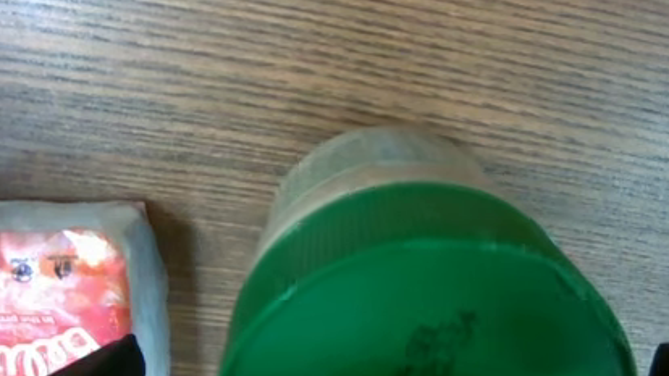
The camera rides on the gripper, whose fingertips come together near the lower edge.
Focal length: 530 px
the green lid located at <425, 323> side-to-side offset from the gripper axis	right 5 mm
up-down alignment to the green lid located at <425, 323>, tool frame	up 22 mm
